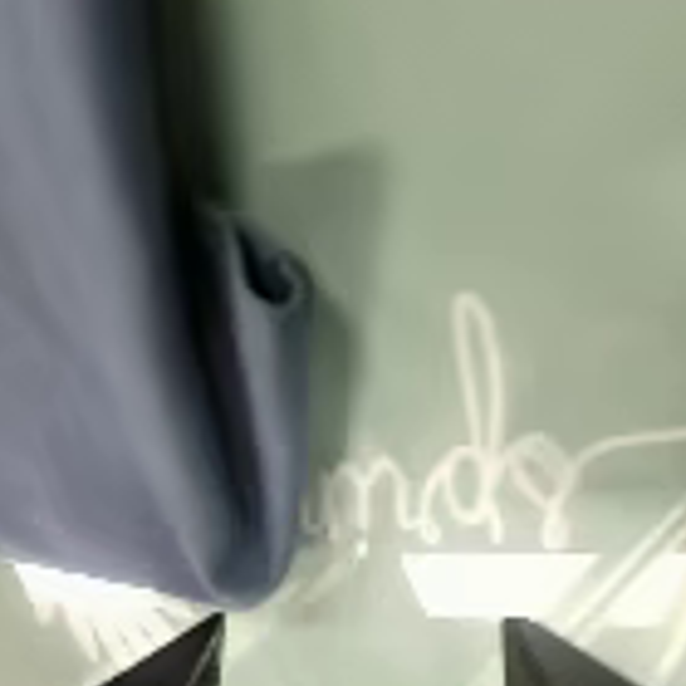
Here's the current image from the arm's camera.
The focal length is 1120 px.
(1) Work out how far the point at (x=453, y=365) is from the point at (x=345, y=51).
Options: 2.1 in | 1.3 in
Solution: 2.1 in
(2) distance from camera to the point at (x=531, y=546)?
Options: 5.2 in | 7.8 in
Solution: 7.8 in
(3) Of the point at (x=595, y=237) and the point at (x=453, y=365), which lies nearer to the camera?
Options: the point at (x=453, y=365) | the point at (x=595, y=237)
Solution: the point at (x=595, y=237)
(4) Camera-to-point at (x=404, y=188) range?
Options: 7.0 in | 15.3 in
Solution: 7.0 in
(5) Give me the range from the camera to the point at (x=649, y=644).
Options: 7.5 in | 4.0 in
Solution: 7.5 in
(6) How much distance separates the camera from the point at (x=546, y=330)?
Options: 20.8 in | 11.9 in | 6.8 in
Solution: 6.8 in
